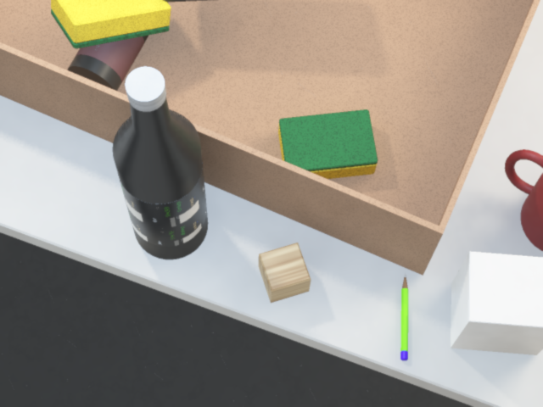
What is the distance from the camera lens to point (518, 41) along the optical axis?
1.055 metres

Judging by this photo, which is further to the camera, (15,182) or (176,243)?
(15,182)

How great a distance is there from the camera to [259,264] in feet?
3.530

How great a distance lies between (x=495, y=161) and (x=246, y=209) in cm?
26.7

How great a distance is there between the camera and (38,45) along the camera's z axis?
117.6 centimetres

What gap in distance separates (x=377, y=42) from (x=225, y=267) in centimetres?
30.6

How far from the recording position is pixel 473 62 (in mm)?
1179

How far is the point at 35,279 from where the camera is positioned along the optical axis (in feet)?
6.034

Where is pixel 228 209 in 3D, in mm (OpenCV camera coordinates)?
(-44, 6, 1112)

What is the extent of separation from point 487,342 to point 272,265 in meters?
0.218

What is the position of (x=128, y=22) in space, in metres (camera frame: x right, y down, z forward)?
(-0.142, -0.180, 1.078)

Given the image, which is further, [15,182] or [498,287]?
[15,182]

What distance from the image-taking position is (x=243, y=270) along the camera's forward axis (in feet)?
3.567

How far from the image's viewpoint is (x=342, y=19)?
3.923ft

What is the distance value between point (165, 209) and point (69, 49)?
30.0 cm

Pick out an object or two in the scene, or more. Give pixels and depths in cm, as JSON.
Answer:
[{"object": "pencil", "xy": [404, 320], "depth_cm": 106.4}, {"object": "box", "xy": [498, 303], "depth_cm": 97.9}]

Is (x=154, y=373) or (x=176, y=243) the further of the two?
(x=154, y=373)

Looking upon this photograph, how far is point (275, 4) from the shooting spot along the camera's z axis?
1.201 metres
